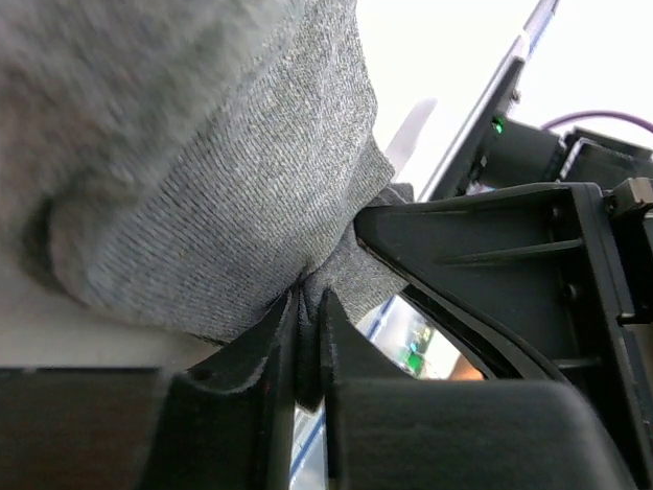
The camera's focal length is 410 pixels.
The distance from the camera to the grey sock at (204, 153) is 0.087 m.
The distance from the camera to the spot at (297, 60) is 0.100 m.
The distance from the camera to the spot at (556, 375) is 0.125 m.
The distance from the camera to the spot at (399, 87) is 0.168 m.
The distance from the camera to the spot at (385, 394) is 0.038 m.
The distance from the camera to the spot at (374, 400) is 0.039 m.
